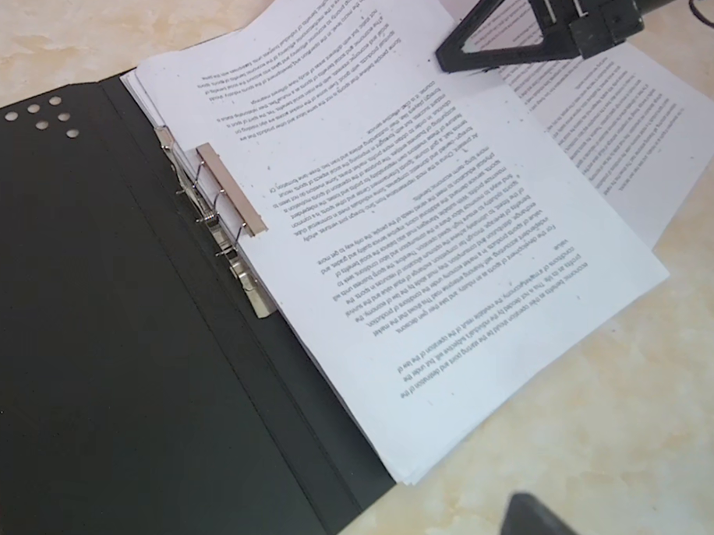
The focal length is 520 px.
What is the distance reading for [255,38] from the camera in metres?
0.392

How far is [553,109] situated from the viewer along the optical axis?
449 mm

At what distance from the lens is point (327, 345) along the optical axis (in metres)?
0.297

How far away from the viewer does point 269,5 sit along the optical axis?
423 mm

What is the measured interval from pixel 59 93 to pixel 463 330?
29.8cm

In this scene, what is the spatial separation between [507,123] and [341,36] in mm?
141

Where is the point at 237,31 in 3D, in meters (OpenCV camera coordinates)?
(-0.096, -0.176, 0.396)

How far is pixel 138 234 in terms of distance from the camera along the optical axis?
0.293 meters

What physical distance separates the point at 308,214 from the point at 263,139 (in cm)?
6.2

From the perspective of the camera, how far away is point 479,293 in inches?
13.61

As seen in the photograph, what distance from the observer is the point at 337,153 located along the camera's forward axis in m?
0.363

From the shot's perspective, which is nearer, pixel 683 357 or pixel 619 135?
pixel 683 357

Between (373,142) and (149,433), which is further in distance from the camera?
(373,142)

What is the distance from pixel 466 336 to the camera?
1.080ft

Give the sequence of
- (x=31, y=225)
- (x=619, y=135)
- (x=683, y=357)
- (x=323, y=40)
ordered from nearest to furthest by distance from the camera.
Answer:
(x=31, y=225) → (x=683, y=357) → (x=323, y=40) → (x=619, y=135)

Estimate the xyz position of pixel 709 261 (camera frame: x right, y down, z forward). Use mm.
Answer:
(231, -7, 416)

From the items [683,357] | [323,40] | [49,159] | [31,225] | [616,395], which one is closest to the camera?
[31,225]

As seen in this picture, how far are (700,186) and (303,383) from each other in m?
0.343

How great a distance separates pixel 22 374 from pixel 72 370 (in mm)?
24

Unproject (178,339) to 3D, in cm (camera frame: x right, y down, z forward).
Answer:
(-9.8, 3.7, 27.5)

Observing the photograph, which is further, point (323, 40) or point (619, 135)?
point (619, 135)

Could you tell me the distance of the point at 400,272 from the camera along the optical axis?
0.336 meters

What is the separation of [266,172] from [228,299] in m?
0.089
